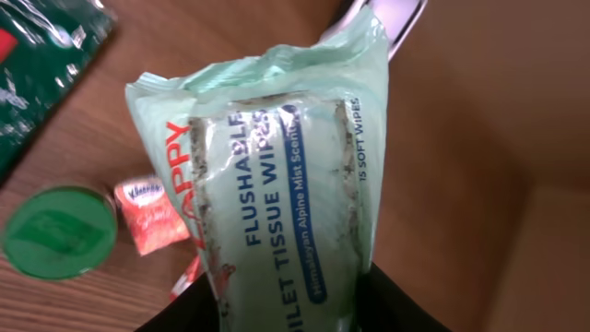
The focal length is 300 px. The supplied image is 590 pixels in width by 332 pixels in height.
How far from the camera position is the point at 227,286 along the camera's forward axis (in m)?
0.07

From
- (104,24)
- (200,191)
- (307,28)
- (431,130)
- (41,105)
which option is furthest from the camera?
(431,130)

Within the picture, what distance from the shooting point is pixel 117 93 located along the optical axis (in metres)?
0.29

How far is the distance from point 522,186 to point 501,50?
0.41 m

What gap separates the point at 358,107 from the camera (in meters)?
0.08

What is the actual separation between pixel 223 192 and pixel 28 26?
290 mm

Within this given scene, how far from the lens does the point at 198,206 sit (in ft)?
0.23

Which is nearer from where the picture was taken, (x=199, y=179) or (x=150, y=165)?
(x=199, y=179)

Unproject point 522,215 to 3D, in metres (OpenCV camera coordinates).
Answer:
(0.568, 0.121, 0.741)

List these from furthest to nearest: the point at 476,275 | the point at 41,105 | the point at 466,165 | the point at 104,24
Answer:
the point at 476,275, the point at 466,165, the point at 104,24, the point at 41,105

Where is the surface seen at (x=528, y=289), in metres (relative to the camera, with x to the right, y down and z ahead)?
(0.532, 0.279, 0.676)

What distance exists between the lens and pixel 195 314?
0.06 metres

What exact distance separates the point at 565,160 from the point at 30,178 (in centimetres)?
93.4

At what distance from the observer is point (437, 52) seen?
524mm

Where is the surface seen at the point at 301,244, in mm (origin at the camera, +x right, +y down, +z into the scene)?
(2, 19, 72)

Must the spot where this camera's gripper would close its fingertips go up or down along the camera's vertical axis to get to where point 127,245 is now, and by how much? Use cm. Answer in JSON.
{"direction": "down", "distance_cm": 4.7}

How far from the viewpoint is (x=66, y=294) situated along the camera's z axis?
28.1 cm

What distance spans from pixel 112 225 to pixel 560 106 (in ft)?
2.31

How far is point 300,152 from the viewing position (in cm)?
7.1

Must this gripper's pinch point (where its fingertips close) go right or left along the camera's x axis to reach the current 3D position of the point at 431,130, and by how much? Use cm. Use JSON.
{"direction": "right", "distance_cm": 24.6}

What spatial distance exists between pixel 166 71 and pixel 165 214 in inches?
5.80

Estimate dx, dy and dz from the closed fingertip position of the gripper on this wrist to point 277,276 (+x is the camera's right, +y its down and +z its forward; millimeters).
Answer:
(-3, -7, -23)

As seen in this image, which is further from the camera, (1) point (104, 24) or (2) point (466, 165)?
(2) point (466, 165)

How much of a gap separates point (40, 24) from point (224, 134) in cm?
28.4

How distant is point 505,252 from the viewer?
0.71 meters

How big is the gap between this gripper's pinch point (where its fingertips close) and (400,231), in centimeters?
46.3
